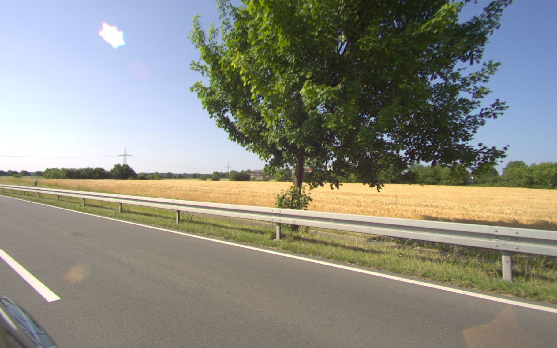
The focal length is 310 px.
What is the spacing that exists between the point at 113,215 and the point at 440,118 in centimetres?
1108

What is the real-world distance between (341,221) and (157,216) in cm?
908

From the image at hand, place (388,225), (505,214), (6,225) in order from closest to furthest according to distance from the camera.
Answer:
(6,225)
(388,225)
(505,214)

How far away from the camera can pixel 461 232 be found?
12.8 metres

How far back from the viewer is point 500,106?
833 cm

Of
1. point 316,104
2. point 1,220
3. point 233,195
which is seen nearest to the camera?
point 316,104

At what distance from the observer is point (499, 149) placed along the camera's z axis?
8178mm

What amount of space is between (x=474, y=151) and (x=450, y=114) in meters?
1.86

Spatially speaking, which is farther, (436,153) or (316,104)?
(436,153)

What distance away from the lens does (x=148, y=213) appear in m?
11.4

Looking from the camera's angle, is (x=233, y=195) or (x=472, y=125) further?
(x=233, y=195)

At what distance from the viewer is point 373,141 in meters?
6.83

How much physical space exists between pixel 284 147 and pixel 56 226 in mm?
7228

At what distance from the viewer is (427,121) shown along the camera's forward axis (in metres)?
9.37

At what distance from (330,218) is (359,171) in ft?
22.2

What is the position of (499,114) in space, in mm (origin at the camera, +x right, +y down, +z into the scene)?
(5950, -1576, 8429)

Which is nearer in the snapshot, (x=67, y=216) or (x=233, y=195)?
(x=67, y=216)

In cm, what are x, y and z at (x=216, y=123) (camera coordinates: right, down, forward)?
(-191, -149, 924)

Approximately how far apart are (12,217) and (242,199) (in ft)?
46.6

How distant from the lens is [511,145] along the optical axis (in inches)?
315

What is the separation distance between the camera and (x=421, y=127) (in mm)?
8383

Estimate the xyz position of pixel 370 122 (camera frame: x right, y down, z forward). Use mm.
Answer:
(2104, -1147, 7083)

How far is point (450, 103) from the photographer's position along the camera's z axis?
29.2 feet
